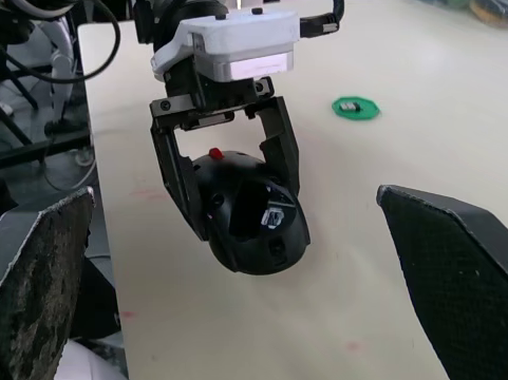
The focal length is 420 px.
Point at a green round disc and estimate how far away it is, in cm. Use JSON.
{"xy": [352, 108], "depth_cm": 44.0}
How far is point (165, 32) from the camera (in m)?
0.248
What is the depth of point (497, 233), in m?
0.069
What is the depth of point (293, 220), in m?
0.231
